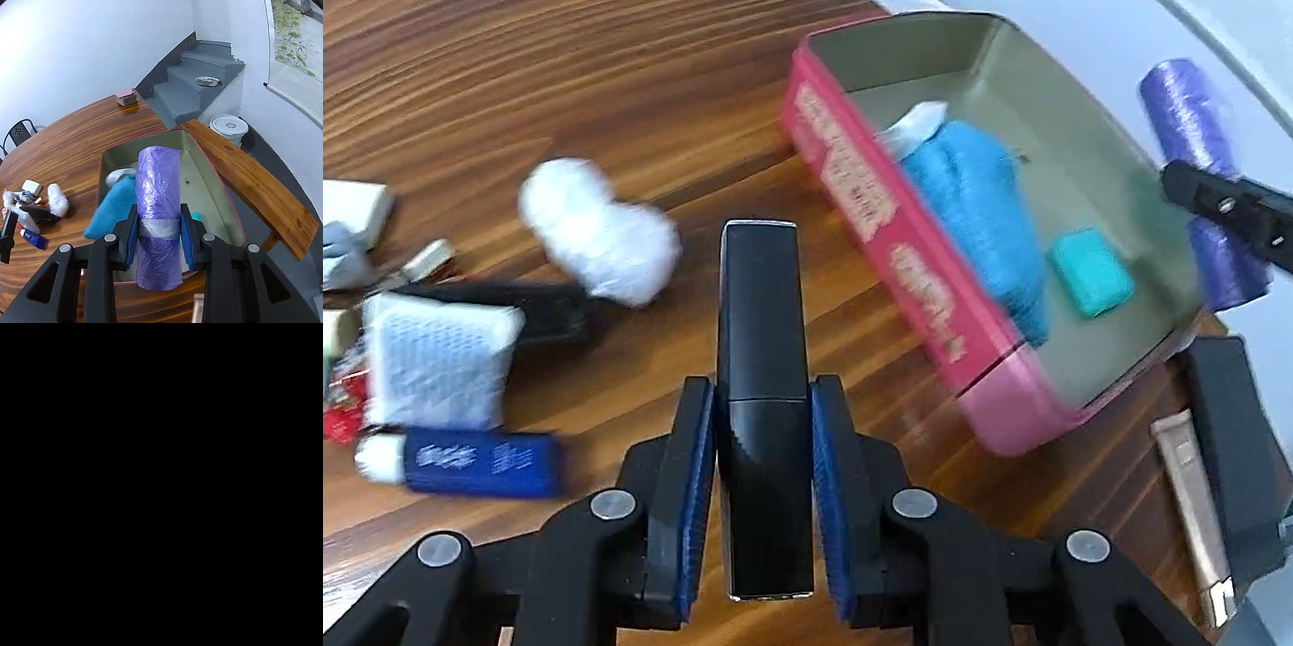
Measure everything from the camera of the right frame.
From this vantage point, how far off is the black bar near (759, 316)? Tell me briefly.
Close to 11.5 centimeters.
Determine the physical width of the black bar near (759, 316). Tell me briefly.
Close to 1.8 centimeters.
